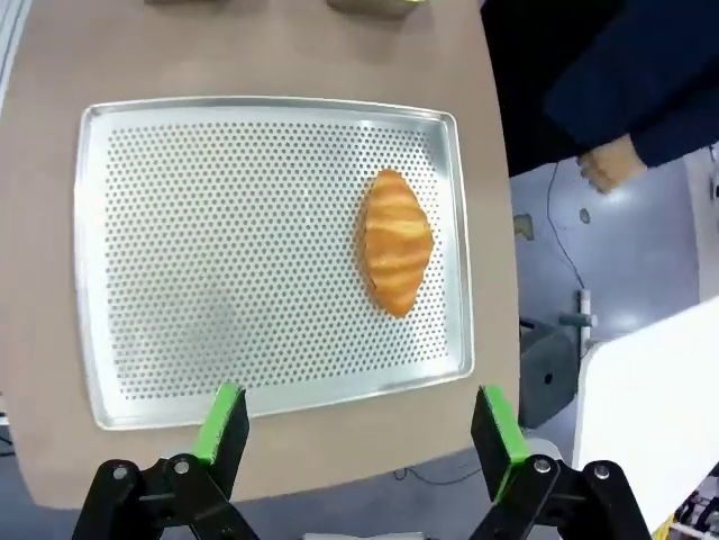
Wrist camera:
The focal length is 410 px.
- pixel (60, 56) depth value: 0.29 metres
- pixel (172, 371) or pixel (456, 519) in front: Pixel (172, 371)
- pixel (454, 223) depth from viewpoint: 0.45 metres
